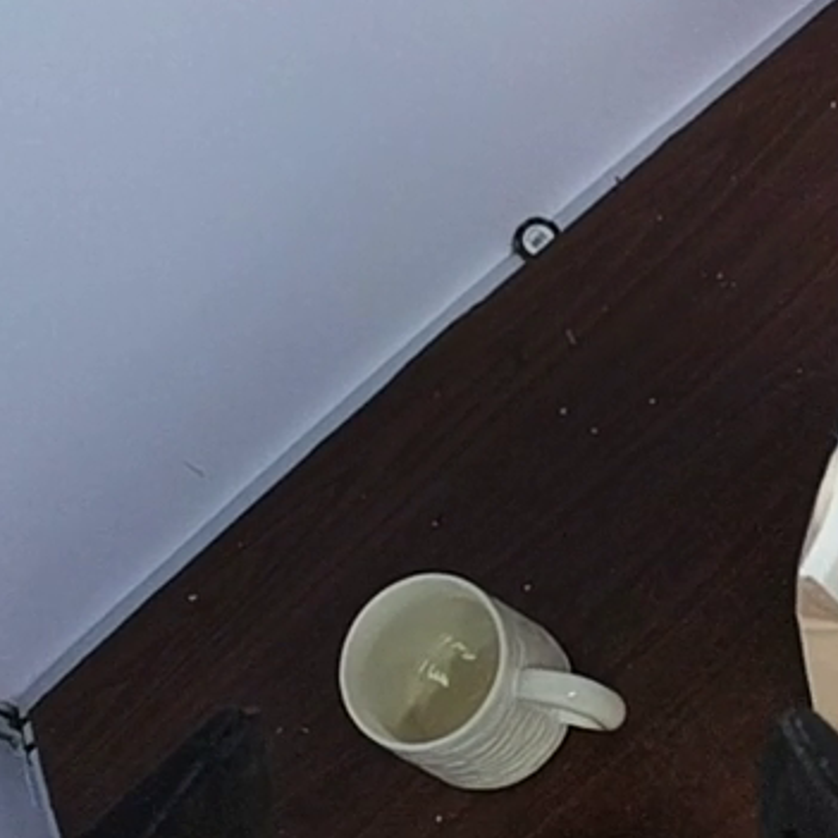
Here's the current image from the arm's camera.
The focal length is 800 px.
Q: remaining end effector advance to the mug at (x=452, y=681)? (in centimeters) No need to be exact. Digits only.
A: 24
Q: Fingertips to the handle at (x=578, y=700), what's the distance? (in centimeters) No need to be exact. Digits only.
A: 26
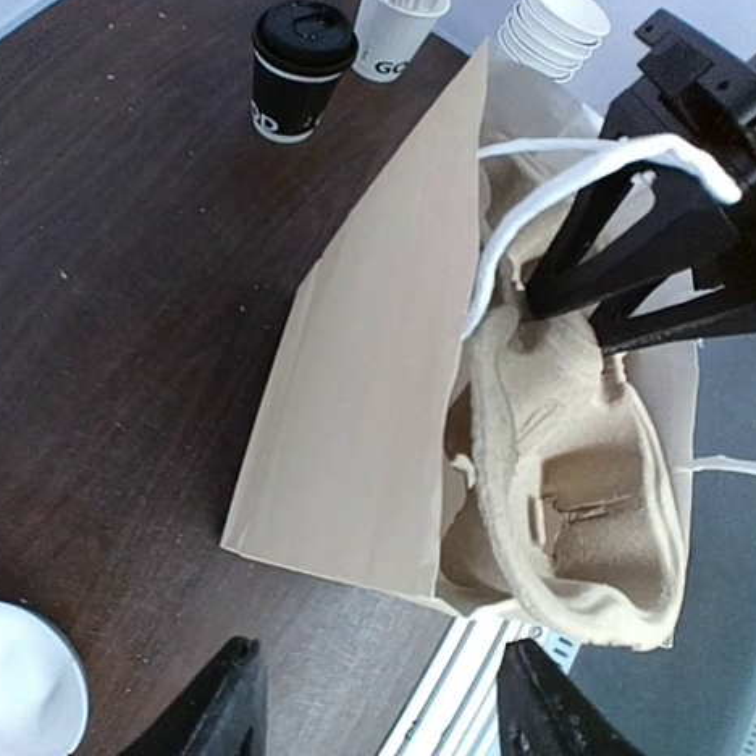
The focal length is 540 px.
Q: remaining end effector advance to the black paper coffee cup at (x=304, y=41)? (in centimeters) No need to be exact. Digits only.
A: 38
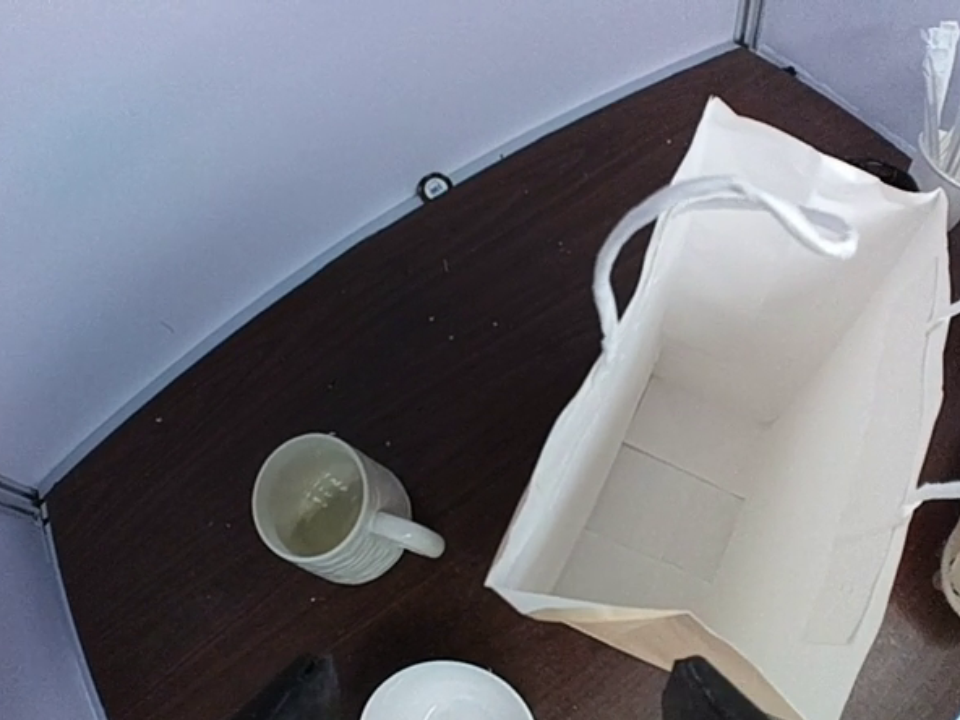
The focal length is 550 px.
Q: remaining end effector advance to the tan paper bag at (x=720, y=498)? (in centimeters) No need to be exact. Digits only.
A: 27
